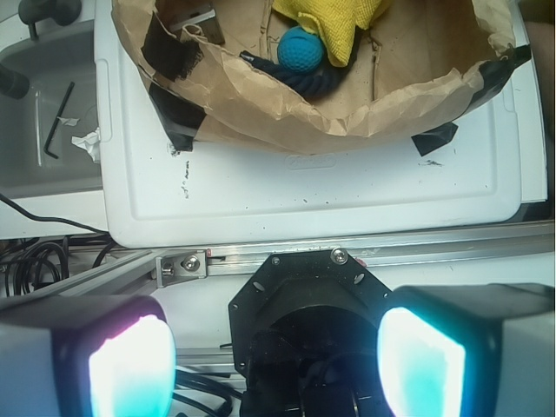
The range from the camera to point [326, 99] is 27.6 centimeters.
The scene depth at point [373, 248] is 28.5 centimeters.
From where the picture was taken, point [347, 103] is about 27.5 centimeters away.
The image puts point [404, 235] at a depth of 28.4 centimeters.
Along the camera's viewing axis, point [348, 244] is 28.6 centimeters out.
